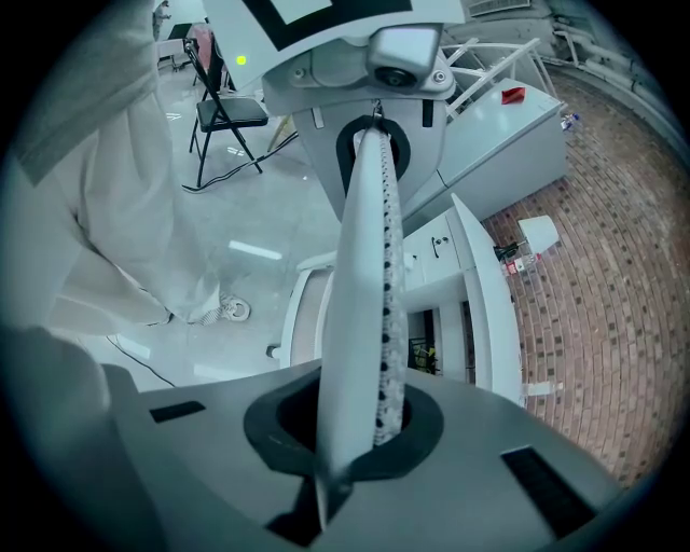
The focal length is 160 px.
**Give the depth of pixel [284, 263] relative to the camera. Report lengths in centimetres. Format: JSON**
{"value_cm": 88.3}

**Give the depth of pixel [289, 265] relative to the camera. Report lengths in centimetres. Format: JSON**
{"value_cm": 89.6}

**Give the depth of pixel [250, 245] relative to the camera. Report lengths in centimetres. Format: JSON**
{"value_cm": 81.3}

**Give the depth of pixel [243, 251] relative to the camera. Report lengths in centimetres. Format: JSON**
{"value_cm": 78.2}

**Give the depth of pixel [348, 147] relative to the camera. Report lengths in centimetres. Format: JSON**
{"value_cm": 9.1}

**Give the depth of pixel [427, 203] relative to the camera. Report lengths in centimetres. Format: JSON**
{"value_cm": 96.6}

